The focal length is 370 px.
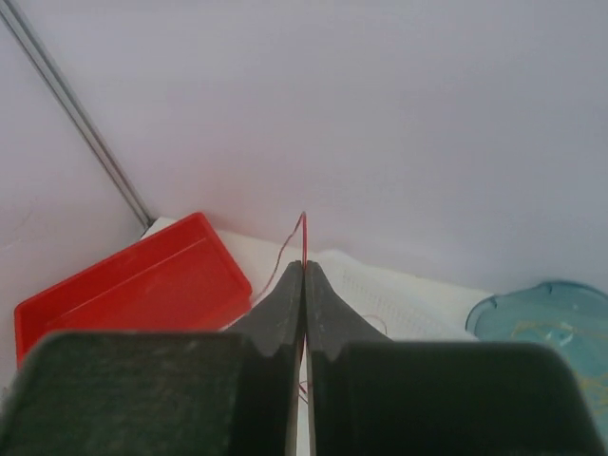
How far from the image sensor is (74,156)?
2.718ft

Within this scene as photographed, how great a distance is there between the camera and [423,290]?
0.750m

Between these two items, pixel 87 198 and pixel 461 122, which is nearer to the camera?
pixel 461 122

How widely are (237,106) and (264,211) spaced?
254mm

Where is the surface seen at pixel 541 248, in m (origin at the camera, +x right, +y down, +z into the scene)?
(0.386, 0.025, 0.598)

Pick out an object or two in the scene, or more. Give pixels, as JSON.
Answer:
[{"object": "thin red cable", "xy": [303, 232]}]

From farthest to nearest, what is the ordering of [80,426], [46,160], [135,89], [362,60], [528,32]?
[46,160], [135,89], [362,60], [528,32], [80,426]

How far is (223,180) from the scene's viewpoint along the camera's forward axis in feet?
2.601

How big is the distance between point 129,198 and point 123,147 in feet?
0.562

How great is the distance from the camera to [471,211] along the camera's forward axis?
59.8 cm

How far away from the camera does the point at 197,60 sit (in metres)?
0.590

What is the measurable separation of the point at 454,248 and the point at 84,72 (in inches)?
30.73

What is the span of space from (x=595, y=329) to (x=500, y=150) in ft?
1.277

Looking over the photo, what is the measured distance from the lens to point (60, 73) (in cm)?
73.5

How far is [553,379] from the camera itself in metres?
0.032

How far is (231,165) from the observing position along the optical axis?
2.455 ft

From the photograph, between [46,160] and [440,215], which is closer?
[440,215]

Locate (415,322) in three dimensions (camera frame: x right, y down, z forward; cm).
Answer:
(19.1, 15.5, 63.8)
